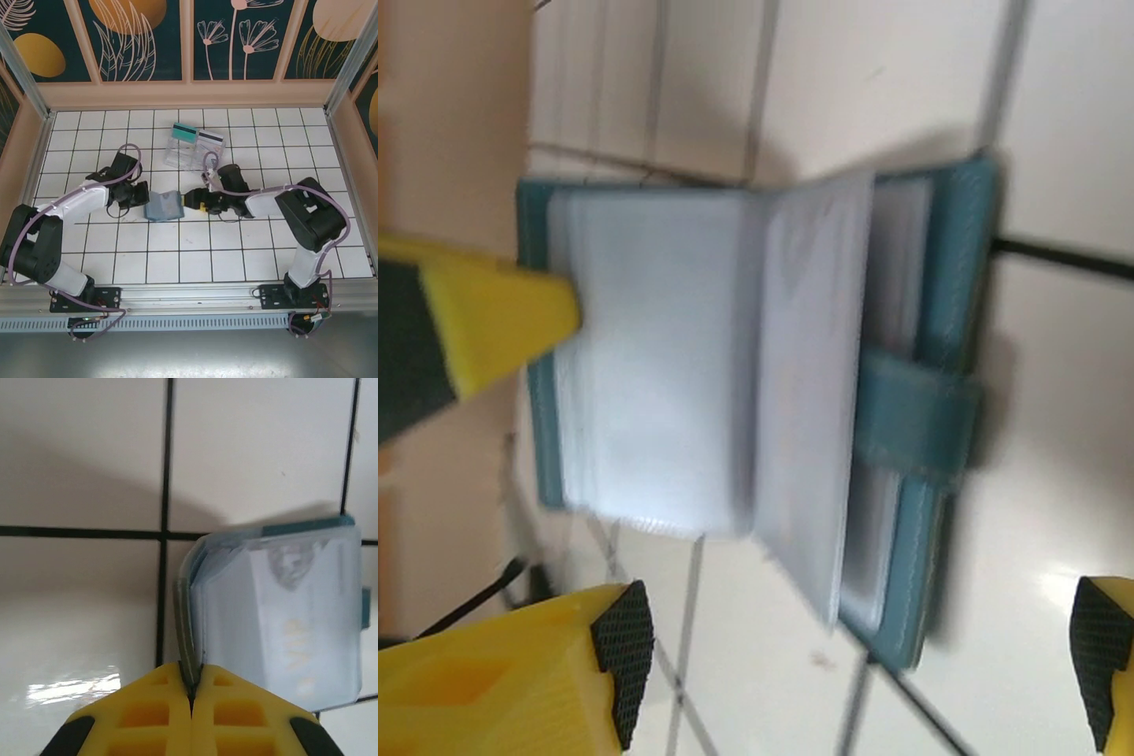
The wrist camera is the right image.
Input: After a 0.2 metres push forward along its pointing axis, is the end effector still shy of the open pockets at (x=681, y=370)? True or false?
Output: false
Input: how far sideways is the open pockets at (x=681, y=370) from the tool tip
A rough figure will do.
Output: About 0.05 metres to the left.
